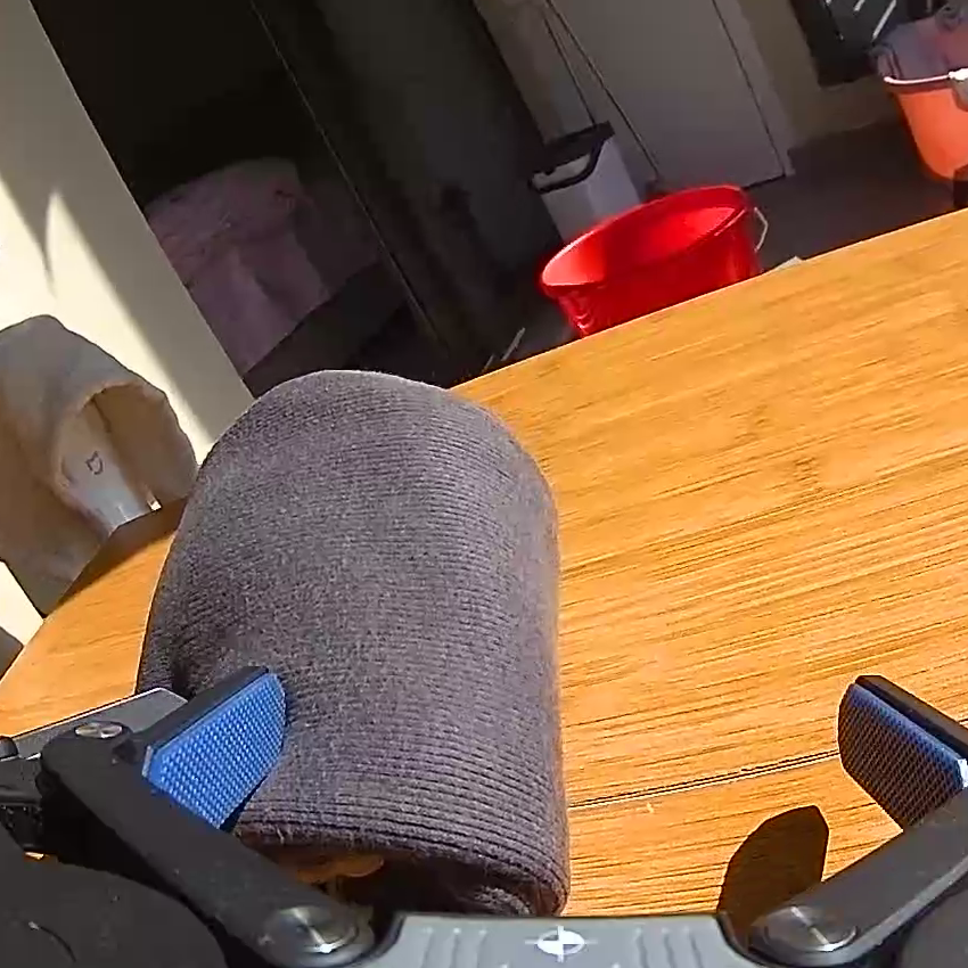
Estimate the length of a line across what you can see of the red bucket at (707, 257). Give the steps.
Actual size ≈ 30.5 cm
Edges: (546, 293), (746, 222)
Apparent size = √((746 - 546)² + (293 - 222)²) = 212 px
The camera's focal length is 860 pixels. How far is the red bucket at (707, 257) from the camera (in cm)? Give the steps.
Distance = focal length · actual size / apparent size = 860 · 30.5 / 212 = 123.7 cm
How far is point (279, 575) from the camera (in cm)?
15.1
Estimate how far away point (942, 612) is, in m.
0.183
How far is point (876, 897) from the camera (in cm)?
6.2
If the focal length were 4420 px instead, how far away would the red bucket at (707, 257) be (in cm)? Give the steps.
Distance = focal length · actual size / apparent size = 4420 · 30.5 / 212 = 635.9 cm
